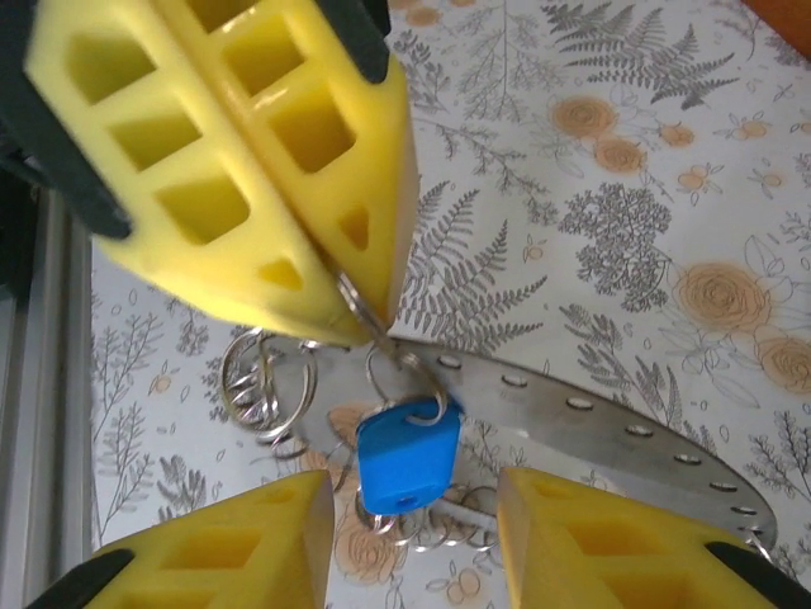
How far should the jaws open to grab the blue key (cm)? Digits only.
2.1
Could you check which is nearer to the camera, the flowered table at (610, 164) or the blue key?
blue key
